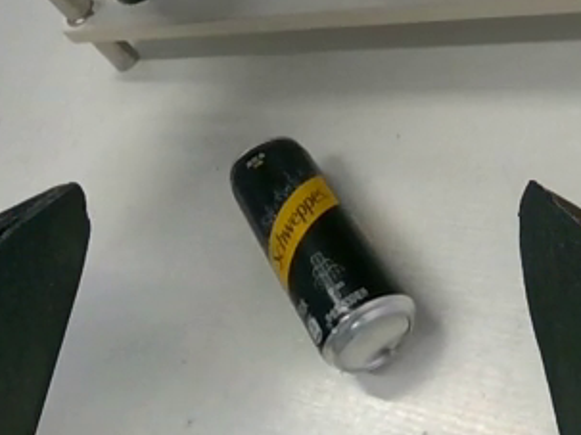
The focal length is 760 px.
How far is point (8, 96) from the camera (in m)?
0.726
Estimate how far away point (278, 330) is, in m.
0.460
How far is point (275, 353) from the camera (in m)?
0.452
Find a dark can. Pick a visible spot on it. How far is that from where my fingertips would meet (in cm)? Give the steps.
Where the fingertips would meet: at (298, 206), depth ~ 14.9 cm
Dark can: at (355, 317), depth ~ 38.6 cm
Forward = object depth - fingertip depth = 38.6 - 14.9 = 23.7 cm
Right of the fingertips ~ 2.1 cm
Down from the fingertips ~ 8.6 cm
Distance = sqrt(forward**2 + right**2 + down**2) = sqrt(23.7**2 + 2.1**2 + 8.6**2) = 25.3 cm
